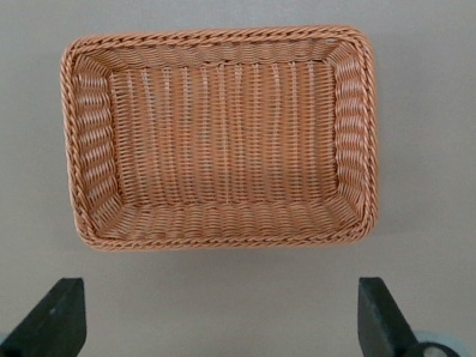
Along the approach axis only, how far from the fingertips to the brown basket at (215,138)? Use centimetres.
40.6
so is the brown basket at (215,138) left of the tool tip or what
Yes.
